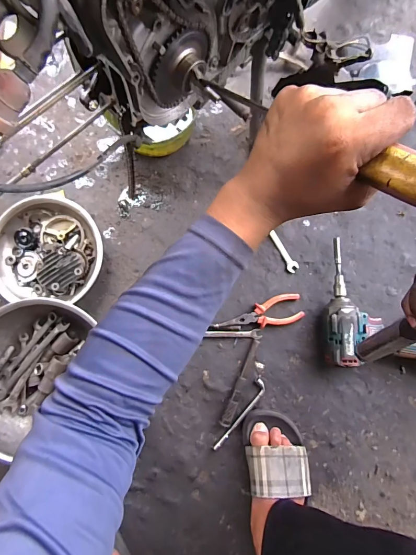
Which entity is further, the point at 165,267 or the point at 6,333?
the point at 6,333

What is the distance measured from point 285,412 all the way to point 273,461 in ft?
0.30

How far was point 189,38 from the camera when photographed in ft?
0.99

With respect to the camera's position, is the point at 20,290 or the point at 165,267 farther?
the point at 20,290

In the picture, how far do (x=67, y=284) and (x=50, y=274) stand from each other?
0.04 m

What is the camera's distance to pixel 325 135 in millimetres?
185

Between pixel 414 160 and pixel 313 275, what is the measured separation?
433 millimetres

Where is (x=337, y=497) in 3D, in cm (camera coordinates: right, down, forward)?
(24.0, 40.8, 57.1)

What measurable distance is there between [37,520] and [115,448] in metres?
0.06

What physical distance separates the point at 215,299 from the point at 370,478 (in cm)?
55.9

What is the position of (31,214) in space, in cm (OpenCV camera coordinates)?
(-34.5, -12.3, 60.2)

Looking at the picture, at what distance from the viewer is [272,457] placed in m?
0.53

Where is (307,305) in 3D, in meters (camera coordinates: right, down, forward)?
(0.192, 0.055, 0.594)

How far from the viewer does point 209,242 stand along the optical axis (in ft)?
0.79

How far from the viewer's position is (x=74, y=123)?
0.64 m

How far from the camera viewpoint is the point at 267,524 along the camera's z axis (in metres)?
0.47

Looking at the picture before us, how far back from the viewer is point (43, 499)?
192 mm

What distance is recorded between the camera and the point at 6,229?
1.923 feet

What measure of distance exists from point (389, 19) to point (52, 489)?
3.088ft

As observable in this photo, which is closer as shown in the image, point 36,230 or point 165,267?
point 165,267

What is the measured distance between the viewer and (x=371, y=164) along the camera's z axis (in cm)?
19.8
